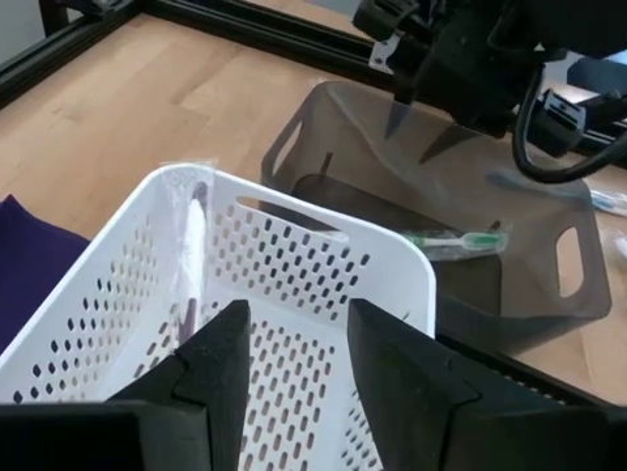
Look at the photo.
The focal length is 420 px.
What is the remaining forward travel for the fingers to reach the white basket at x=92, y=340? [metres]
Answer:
0.073
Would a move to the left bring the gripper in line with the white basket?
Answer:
Yes.
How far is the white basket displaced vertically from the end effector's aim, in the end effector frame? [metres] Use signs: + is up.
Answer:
-0.057
